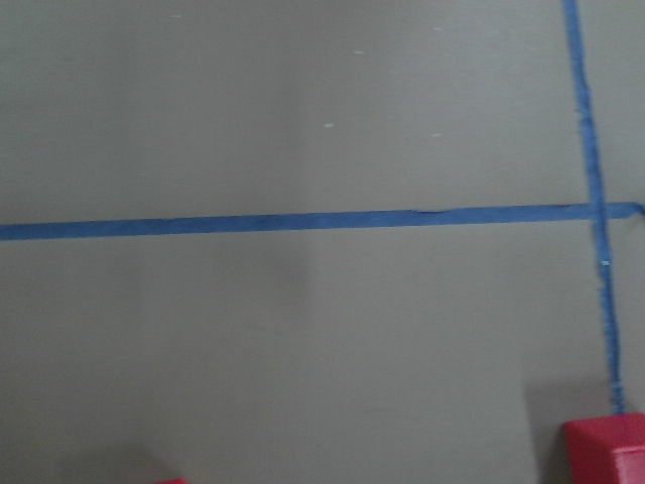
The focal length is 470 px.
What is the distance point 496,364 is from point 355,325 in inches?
3.31

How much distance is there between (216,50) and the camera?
28.9 centimetres

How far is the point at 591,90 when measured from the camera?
283 millimetres

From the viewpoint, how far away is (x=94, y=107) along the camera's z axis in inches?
11.30

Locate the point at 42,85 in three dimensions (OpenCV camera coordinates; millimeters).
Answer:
(-173, -99, 289)

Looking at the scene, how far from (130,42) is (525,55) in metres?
0.243

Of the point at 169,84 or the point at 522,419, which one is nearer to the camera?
the point at 522,419

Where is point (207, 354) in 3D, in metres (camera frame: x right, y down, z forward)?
(-0.067, 0.064, 0.273)

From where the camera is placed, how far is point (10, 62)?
0.290 meters

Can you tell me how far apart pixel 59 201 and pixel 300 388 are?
0.599 feet

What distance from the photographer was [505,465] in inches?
10.43

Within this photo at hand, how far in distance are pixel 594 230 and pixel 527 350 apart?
81 millimetres

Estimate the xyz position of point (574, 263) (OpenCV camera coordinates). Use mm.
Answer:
(148, 11, 275)

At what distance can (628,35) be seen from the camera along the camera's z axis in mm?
286

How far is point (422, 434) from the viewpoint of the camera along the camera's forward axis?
267mm

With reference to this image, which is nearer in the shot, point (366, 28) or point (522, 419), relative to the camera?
point (522, 419)

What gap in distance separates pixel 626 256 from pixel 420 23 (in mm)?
186

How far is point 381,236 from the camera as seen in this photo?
0.278m

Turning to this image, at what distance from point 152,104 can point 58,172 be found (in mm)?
70

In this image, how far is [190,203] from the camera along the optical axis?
281 mm
